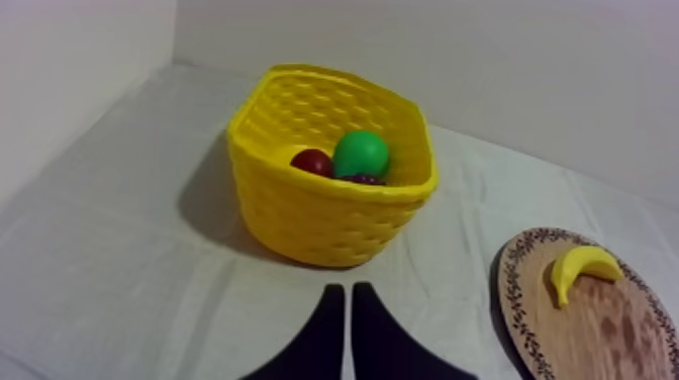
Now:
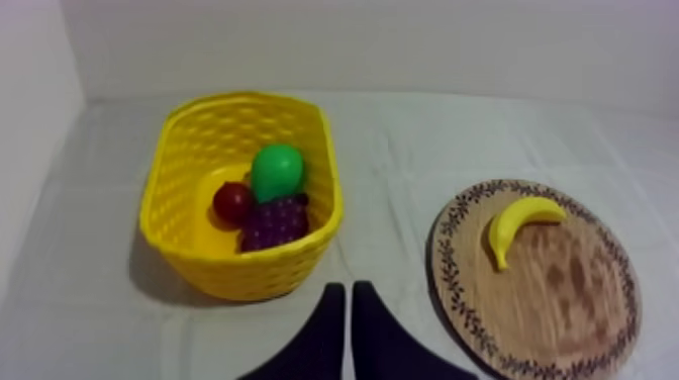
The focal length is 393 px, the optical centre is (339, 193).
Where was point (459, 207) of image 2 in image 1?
[525, 241]
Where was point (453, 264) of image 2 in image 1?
[517, 287]
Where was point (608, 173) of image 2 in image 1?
[658, 256]
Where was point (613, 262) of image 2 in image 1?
[661, 328]
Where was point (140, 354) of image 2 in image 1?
[162, 282]
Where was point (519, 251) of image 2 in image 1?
[577, 295]
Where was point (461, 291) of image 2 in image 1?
[523, 313]
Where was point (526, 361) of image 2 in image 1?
out of view
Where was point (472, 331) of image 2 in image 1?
[531, 353]
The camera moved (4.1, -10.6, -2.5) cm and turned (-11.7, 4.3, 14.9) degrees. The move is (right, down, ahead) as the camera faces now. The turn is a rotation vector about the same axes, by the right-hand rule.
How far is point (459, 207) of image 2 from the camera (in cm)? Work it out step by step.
Same point in image 1: (525, 241)
Lens distortion: too large to triangulate
Depth: about 48.3 cm
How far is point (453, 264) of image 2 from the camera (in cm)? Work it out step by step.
Same point in image 1: (517, 287)
Lens distortion: too large to triangulate
Depth: about 42.1 cm
